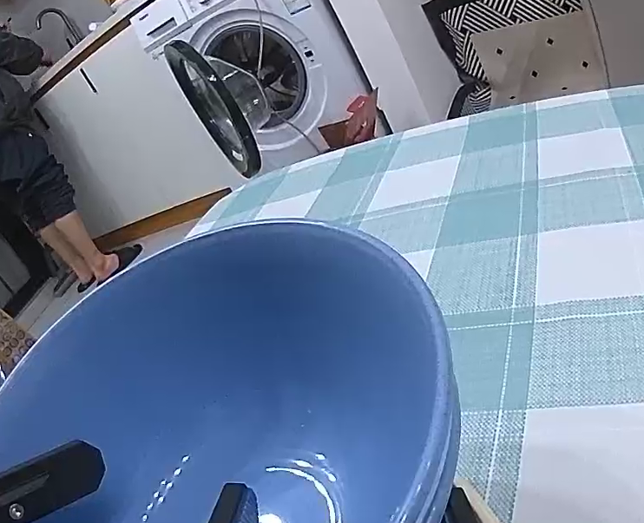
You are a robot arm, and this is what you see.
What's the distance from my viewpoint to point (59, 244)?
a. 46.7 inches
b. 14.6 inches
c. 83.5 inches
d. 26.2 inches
c
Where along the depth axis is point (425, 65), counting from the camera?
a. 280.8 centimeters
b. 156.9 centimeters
b
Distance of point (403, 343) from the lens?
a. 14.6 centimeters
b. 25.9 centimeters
a
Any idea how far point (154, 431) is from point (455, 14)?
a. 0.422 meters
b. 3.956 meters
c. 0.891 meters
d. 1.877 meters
d
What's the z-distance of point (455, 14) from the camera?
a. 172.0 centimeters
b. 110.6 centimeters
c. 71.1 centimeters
a
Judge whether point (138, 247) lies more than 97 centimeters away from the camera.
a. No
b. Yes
b
